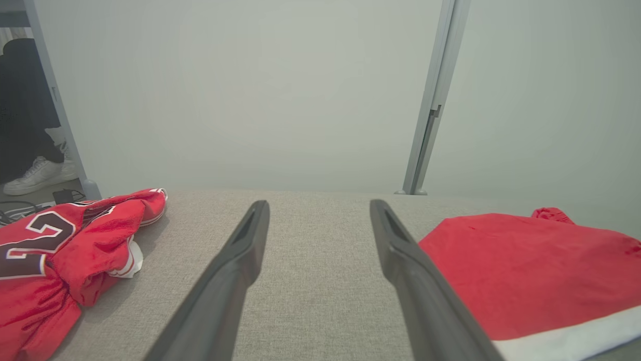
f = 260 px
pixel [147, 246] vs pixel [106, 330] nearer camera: pixel [106, 330]
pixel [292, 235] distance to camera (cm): 34.1
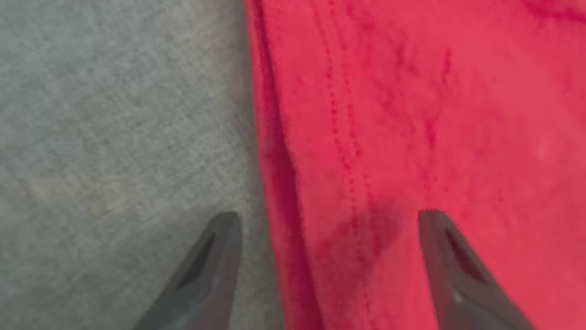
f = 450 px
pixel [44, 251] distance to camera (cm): 10.7
